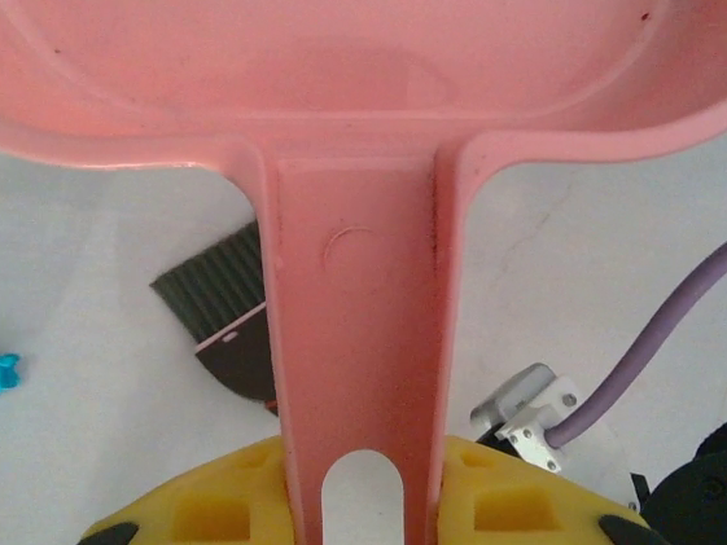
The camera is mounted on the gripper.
Prompt: camera-to-spot at column 233, row 354 minus camera-to-spot at column 425, row 369? Reply in plain English.
Response: About 24.7 centimetres.

Prompt: Which is farther from the spot the photo was taken from, the dustpan handle located at column 359, row 315 or the spot at column 534, row 122? Reply in plain English.
Response: The spot at column 534, row 122, by depth.

Prompt: what is distance of the spot at column 639, row 40 to the camera
Reply in plain English.
Response: Roughly 9.4 centimetres from the viewpoint.

Prompt: closer to camera: the spot at column 478, row 167 or the spot at column 93, row 425? Reply in plain English.
Response: It's the spot at column 478, row 167.

Prompt: At what distance from the camera does the spot at column 548, row 148 appear? Reply in plain English.
Response: The depth is 6.3 centimetres.

